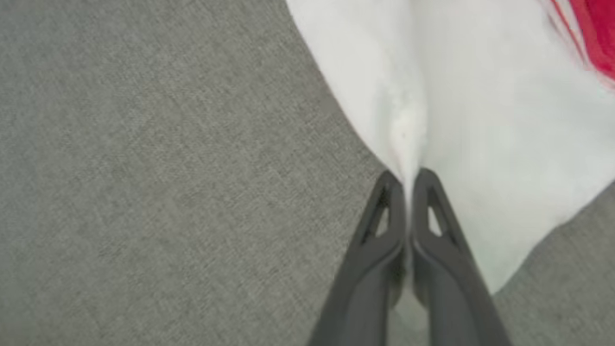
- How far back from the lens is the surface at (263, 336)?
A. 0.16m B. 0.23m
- A
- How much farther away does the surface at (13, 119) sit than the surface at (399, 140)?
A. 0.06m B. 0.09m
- B
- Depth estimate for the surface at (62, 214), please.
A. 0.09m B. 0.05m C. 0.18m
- C
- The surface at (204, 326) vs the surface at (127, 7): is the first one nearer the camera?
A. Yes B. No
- A
